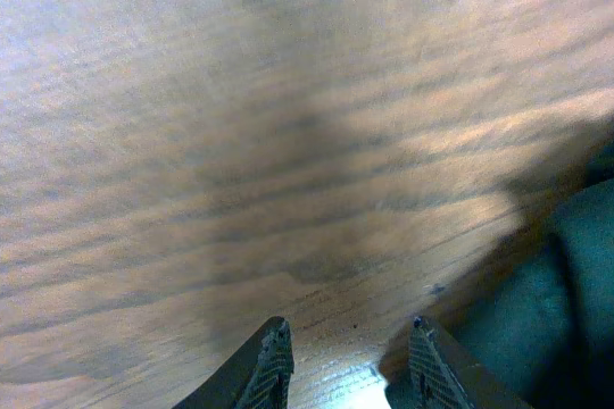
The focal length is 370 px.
Compared with the jaws, the dark fabric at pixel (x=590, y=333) is off to the right.
The forward distance from the fingertips along the tool axis to the dark fabric is 2.3 centimeters.
